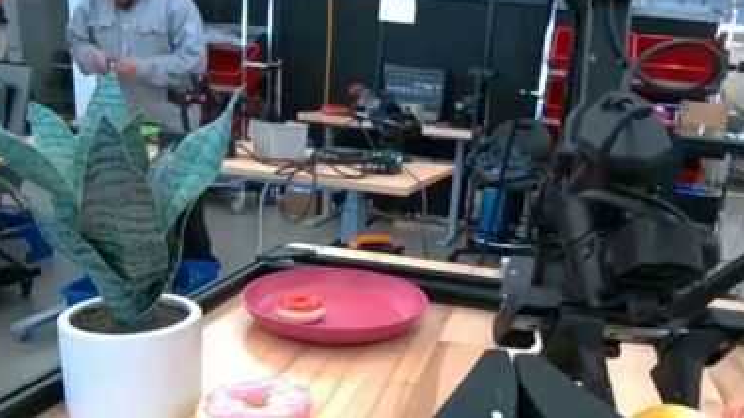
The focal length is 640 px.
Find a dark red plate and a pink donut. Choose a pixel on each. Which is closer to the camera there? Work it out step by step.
Dark red plate: pixel (375, 302), depth ~ 73.2 cm
Pink donut: pixel (257, 411), depth ~ 44.4 cm
Compare the depths: 44.4 < 73.2
Answer: pink donut
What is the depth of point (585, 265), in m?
0.450
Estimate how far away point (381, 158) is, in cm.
254.4
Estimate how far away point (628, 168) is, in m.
0.429
